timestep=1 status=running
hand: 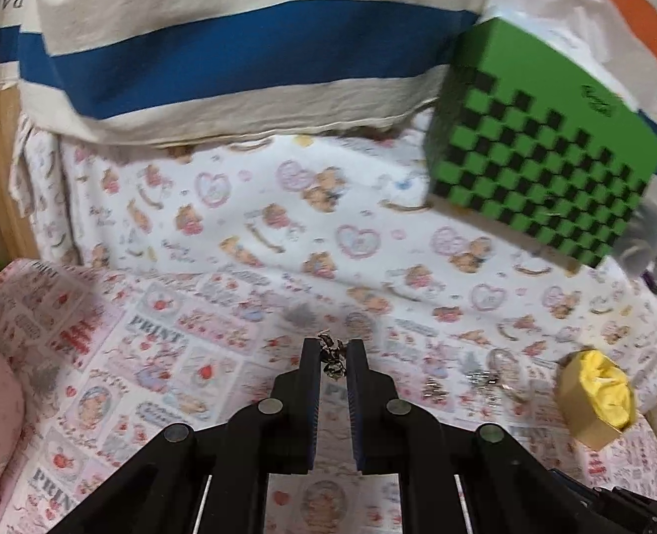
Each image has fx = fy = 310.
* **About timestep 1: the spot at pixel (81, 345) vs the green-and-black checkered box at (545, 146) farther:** The spot at pixel (81, 345).
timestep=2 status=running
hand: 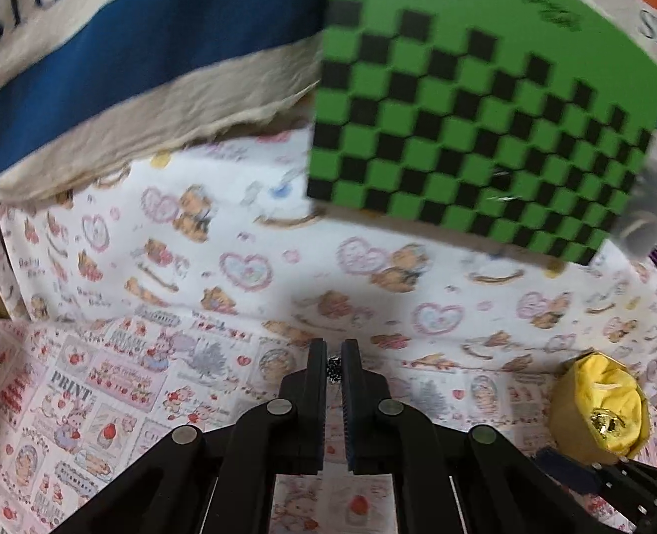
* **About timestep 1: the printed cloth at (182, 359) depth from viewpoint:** 206 mm.
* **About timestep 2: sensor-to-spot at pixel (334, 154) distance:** 122 mm.
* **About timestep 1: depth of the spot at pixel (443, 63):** 224 mm.
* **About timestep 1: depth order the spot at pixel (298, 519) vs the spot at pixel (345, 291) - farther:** The spot at pixel (345, 291).
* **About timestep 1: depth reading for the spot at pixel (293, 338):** 246 mm.
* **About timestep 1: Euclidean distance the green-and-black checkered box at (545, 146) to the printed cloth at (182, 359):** 298 mm.
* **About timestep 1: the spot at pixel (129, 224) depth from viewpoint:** 292 mm.
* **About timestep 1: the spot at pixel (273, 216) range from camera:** 253 mm.
